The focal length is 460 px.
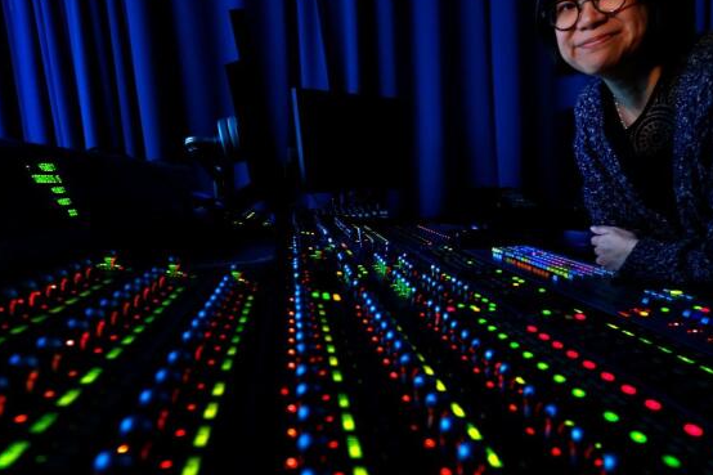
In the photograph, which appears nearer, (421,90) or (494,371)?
(494,371)

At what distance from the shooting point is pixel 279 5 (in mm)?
2151

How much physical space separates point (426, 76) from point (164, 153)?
1.25 meters

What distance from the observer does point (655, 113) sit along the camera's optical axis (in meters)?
1.02

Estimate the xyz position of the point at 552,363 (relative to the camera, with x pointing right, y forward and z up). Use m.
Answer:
(0.17, 0.40, -0.11)

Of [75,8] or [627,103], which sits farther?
[75,8]

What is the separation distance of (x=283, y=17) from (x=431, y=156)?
0.93 meters

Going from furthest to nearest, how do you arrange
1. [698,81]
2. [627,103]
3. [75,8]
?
1. [75,8]
2. [627,103]
3. [698,81]

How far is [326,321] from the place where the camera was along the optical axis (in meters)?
0.53

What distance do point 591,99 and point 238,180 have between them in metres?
1.58

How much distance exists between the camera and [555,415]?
30 centimetres

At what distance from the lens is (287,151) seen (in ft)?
7.24

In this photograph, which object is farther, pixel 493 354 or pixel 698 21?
pixel 698 21

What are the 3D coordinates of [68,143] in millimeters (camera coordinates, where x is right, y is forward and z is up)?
(-1302, 2205, 429)

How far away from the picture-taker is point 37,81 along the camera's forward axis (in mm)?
2189

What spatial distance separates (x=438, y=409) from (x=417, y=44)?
7.11 feet

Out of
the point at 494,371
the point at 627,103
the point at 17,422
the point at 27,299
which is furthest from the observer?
the point at 627,103

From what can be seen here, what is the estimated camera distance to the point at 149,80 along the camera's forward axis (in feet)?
6.82

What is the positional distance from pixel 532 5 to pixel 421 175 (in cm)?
100

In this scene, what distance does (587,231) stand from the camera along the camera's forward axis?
1.44 m

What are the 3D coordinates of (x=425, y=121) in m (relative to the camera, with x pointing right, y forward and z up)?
(0.34, 2.19, 0.55)

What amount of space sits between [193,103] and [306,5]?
2.27ft

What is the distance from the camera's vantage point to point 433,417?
32 centimetres
